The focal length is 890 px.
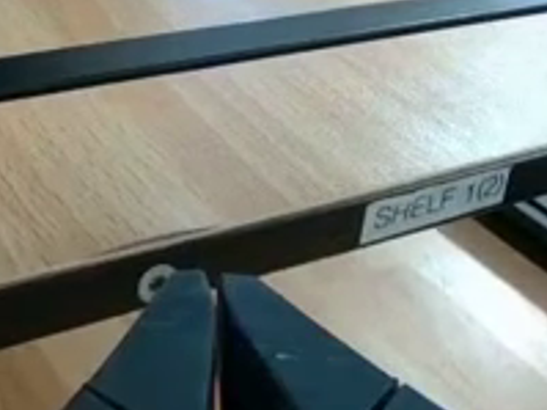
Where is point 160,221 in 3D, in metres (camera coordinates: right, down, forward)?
(-0.020, 0.003, 0.154)

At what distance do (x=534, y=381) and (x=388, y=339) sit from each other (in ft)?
0.181

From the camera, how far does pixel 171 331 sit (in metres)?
0.088

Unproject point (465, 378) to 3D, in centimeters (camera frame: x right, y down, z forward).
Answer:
(7.1, 6.5, 35.2)

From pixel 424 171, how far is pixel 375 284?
0.708 feet

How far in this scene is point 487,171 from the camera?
0.187 metres

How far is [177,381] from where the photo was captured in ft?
0.250

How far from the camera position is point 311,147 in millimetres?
183

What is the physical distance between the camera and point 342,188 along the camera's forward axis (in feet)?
0.565

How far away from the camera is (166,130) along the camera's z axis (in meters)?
0.181

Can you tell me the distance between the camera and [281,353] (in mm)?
84

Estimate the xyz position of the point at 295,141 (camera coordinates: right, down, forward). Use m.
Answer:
(0.004, -0.013, 0.183)

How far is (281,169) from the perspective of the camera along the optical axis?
17.4cm

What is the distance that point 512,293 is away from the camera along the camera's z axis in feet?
1.315
